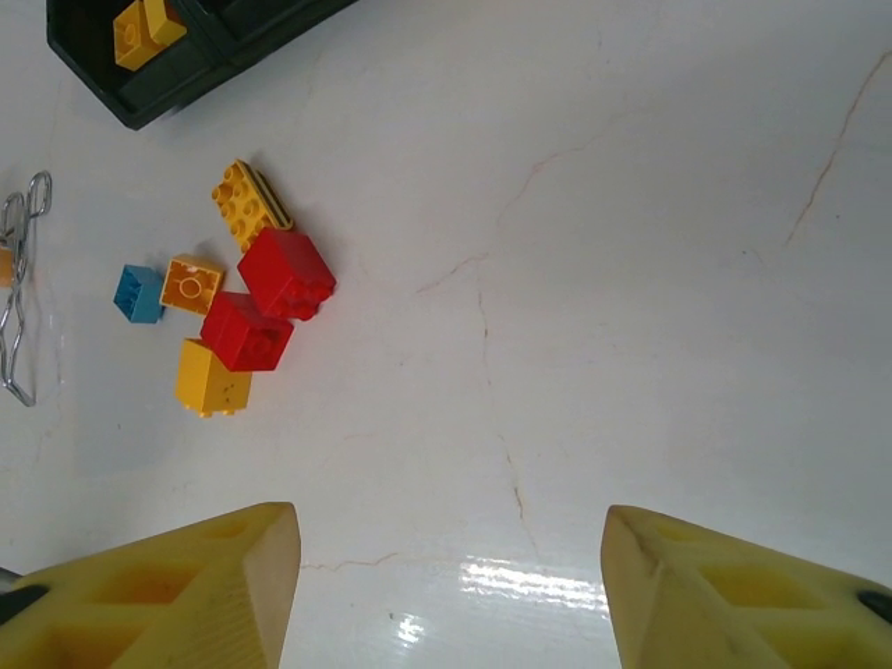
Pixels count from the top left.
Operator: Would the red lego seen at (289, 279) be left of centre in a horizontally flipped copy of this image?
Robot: No
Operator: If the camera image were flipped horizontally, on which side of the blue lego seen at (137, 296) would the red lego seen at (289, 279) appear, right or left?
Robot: Left
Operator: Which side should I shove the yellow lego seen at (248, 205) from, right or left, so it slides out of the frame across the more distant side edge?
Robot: Left
